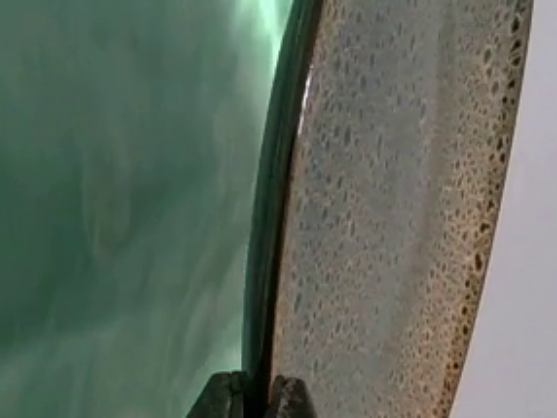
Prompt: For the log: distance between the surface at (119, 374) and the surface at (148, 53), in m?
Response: 0.118 m

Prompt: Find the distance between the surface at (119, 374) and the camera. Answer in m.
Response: 0.283 m

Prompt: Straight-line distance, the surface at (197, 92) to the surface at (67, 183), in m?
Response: 0.088 m

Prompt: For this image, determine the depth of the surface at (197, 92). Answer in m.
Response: 0.316 m

